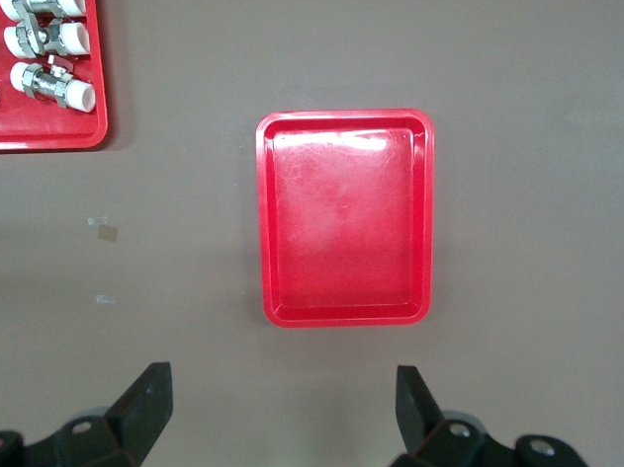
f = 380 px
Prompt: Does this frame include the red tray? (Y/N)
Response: Y

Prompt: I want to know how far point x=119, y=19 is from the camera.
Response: 56.7cm

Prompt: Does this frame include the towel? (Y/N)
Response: N

